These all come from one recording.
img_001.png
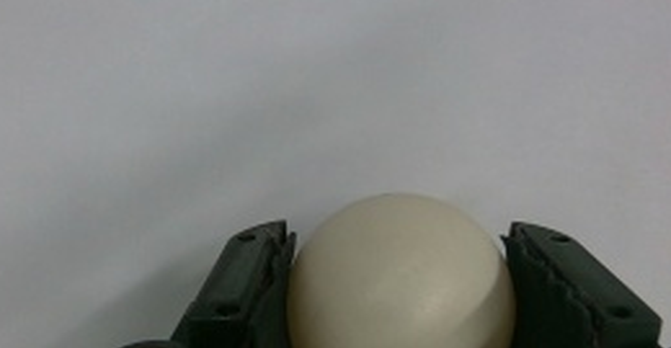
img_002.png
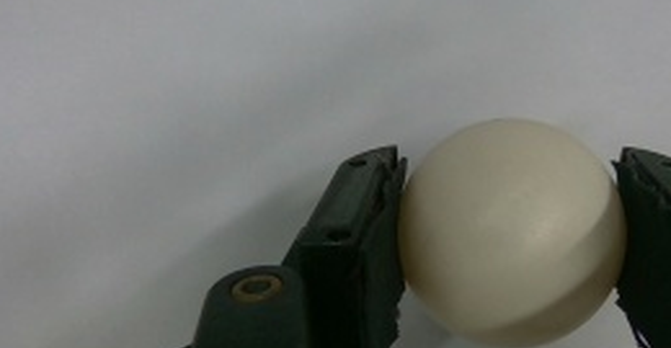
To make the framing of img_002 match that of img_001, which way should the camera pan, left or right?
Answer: right
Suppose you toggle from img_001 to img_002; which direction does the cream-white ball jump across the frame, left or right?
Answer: right
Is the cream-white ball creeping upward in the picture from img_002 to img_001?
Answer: no
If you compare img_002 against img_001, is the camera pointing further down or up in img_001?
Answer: up
